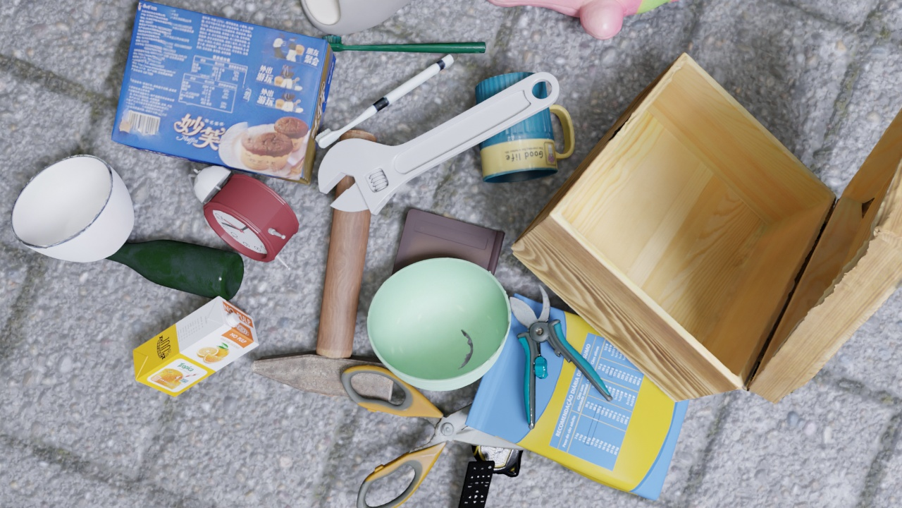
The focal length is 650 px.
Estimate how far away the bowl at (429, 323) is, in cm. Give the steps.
Opposite edges: (367, 323), (510, 323)
Real size across the line of sight ≈ 15.3 cm
Size in the image = 510 - 367 = 143 px
Distance = focal length × real size / size in the image = 650 × 15.3 / 143 = 69.5 cm
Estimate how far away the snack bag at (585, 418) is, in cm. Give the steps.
Opposite edges: (482, 377), (671, 458)
Real size across the line of sight ≈ 22.2 cm
Size in the image = √((671 - 482)² + (458 - 377)²) = 206 px
Distance = focal length × real size / size in the image = 650 × 22.2 / 206 = 70.0 cm
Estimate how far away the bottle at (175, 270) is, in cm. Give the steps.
Opposite edges: (107, 257), (240, 287)
Real size across the line of sight ≈ 15.1 cm
Size in the image = √((240 - 107)² + (287 - 257)²) = 136 px
Distance = focal length × real size / size in the image = 650 × 15.1 / 136 = 72.2 cm
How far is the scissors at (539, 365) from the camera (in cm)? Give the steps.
Opposite edges: (511, 297), (611, 400)
Real size across the line of sight ≈ 14.7 cm
Size in the image = √((611 - 511)² + (400 - 297)²) = 144 px
Distance = focal length × real size / size in the image = 650 × 14.7 / 144 = 66.4 cm
